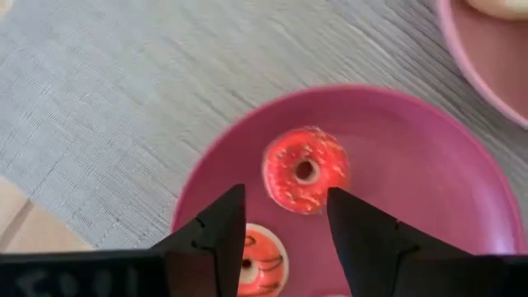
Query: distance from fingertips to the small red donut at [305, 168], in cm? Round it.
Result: 6
